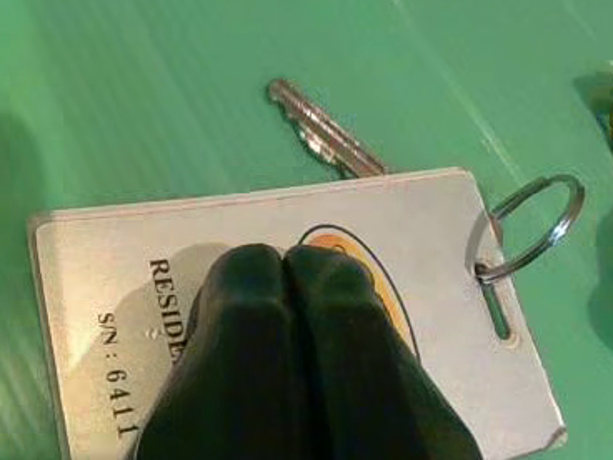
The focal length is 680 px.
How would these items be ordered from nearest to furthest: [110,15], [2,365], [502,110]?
[2,365] → [110,15] → [502,110]

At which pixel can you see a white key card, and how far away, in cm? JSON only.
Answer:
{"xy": [438, 352], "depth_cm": 13.1}

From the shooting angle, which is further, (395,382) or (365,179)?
(365,179)

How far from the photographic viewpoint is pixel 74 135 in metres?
0.119

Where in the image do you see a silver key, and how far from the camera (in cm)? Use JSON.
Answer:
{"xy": [325, 129], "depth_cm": 14.1}

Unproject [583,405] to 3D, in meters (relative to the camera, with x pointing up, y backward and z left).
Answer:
(-0.037, -0.149, -0.058)

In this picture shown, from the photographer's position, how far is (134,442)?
0.350 feet

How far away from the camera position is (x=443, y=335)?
13.3cm

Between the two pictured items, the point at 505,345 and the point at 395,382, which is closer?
the point at 395,382

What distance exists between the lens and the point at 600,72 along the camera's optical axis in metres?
0.191

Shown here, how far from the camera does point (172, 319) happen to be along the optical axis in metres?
0.109

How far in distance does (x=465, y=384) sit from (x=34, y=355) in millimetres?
78

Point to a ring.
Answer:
(533, 229)

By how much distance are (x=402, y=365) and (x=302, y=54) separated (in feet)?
0.311

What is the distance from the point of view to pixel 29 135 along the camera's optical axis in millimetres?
115

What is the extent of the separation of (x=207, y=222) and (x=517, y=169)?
8.1 centimetres

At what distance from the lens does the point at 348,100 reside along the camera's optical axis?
151 mm

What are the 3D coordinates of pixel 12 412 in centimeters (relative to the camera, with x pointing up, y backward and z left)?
(-2.8, -9.8, 4.4)

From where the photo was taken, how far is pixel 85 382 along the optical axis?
0.100m
